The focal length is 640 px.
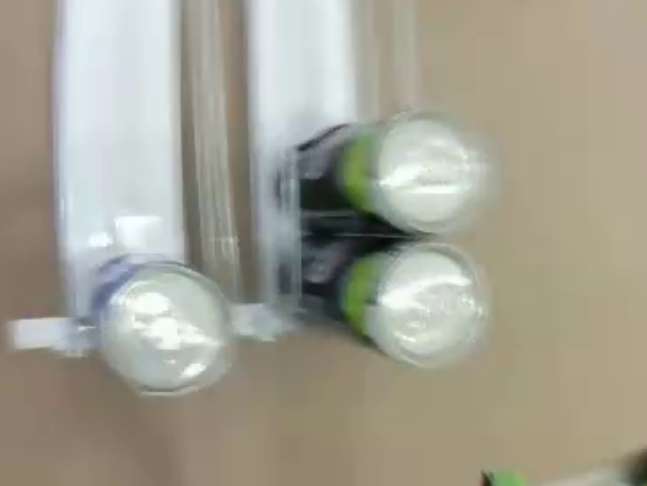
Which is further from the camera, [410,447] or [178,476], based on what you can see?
[410,447]

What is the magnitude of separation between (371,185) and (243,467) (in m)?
0.222

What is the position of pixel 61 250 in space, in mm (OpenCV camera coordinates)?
(-151, 3, 352)

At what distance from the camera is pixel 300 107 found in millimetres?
406

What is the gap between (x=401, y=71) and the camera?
439 mm

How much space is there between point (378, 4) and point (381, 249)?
0.225 metres

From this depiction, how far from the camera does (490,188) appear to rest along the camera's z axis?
46.7 centimetres

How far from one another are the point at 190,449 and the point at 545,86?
38.2 cm

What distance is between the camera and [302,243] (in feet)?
1.266

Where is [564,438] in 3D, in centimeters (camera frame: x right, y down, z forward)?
(20.5, 16.0, 49.8)

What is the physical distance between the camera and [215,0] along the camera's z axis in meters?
0.387

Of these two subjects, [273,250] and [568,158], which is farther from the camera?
[568,158]

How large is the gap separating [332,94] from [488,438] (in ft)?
0.914

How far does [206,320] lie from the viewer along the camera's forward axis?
0.244 metres

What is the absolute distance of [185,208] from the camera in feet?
1.248

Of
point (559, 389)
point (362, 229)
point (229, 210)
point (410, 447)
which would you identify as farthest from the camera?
point (559, 389)

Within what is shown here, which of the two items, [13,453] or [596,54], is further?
[596,54]

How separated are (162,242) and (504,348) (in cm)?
26.6

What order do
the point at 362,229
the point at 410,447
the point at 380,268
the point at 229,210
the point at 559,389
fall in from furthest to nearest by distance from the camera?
the point at 559,389, the point at 410,447, the point at 229,210, the point at 362,229, the point at 380,268

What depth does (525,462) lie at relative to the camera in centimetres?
48.4

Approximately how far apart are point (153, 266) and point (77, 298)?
137 millimetres

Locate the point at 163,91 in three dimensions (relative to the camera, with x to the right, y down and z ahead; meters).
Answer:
(-0.094, -0.092, 0.370)

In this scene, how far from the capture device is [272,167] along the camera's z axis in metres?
0.398
